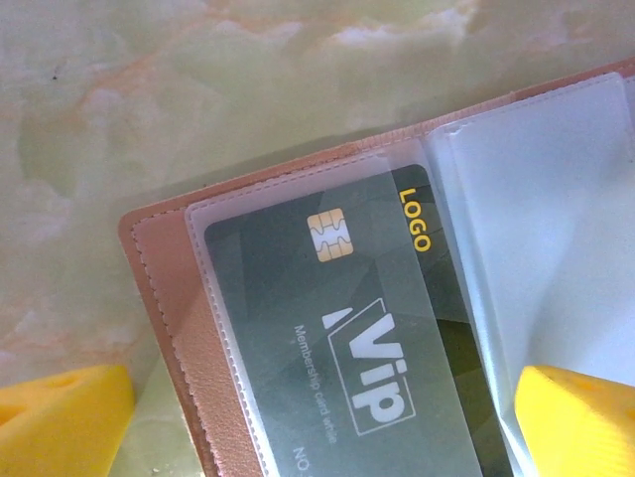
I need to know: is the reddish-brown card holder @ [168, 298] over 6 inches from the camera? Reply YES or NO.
NO
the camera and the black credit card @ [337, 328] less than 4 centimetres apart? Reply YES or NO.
NO
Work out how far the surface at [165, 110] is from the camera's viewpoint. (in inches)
I'd say 3.8 inches.
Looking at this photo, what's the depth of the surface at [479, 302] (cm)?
9.5 centimetres, roughly.
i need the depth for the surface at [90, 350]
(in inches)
About 3.7 inches.
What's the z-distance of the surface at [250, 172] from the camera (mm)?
Roughly 98 millimetres from the viewpoint.
